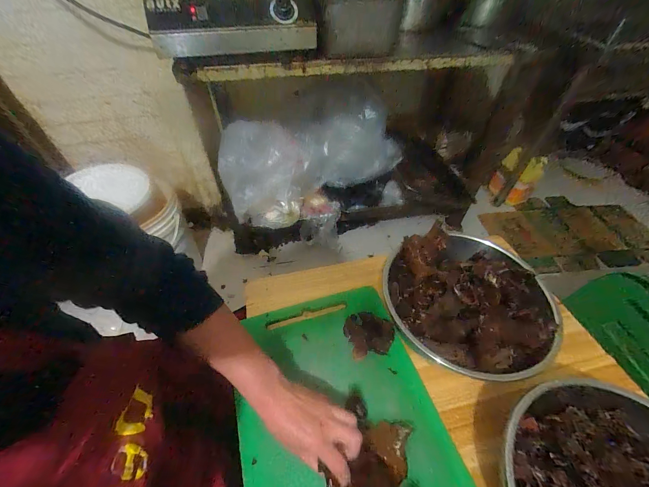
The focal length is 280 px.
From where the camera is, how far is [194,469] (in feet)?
1.194

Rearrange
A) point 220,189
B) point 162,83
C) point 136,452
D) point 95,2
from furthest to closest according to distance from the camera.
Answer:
point 220,189, point 162,83, point 95,2, point 136,452

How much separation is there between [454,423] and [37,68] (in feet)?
4.903

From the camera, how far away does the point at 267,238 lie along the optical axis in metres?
1.598

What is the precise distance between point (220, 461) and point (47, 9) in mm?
1249

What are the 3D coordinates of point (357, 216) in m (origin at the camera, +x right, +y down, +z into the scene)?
(0.163, -0.136, 1.400)

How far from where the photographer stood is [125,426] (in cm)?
25.5

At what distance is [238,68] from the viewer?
2.469ft

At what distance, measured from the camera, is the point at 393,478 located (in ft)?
1.313

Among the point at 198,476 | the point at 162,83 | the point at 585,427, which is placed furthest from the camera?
the point at 162,83

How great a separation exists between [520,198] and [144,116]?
1965 mm

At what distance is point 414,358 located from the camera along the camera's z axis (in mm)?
555

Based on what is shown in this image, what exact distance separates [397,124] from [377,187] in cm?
32.2

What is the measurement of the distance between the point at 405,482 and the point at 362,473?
2.36 inches

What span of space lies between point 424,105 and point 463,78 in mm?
143

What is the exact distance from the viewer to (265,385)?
39.9 cm

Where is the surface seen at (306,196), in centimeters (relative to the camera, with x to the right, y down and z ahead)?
(-8.5, -22.6, 134.0)

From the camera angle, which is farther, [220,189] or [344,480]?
[220,189]

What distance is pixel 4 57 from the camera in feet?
2.833

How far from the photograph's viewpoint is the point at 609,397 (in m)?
0.445

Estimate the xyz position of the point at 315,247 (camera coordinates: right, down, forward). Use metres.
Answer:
(-0.048, 0.018, 1.462)

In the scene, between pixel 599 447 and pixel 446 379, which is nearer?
pixel 599 447

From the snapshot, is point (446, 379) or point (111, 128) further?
point (111, 128)
